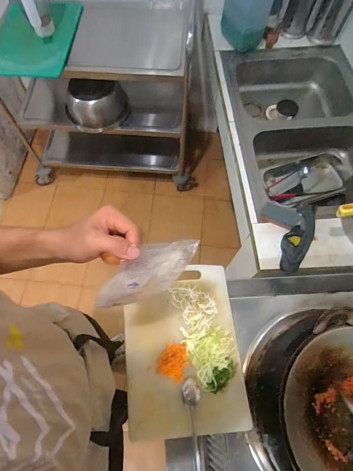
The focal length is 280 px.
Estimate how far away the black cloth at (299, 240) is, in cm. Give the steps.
Endpoints: (314, 206), (281, 271)
True span ≈ 20.5 cm
Span in the image = √((314 - 281)² + (271 - 206)²) = 73 px
Distance = focal length × true span / span in the image = 280 × 20.5 / 73 = 78.6 cm
